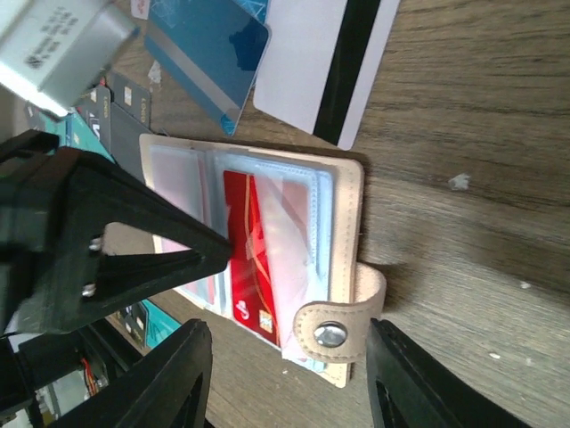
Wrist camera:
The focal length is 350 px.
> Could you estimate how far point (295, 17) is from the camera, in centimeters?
Roughly 13.0 cm.
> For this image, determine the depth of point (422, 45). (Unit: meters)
Roughly 0.104 m.
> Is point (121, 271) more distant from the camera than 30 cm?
No.
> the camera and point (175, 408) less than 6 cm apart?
No.
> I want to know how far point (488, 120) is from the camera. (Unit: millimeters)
Roughly 97 mm.
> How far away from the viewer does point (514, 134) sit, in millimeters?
Roughly 94 mm.
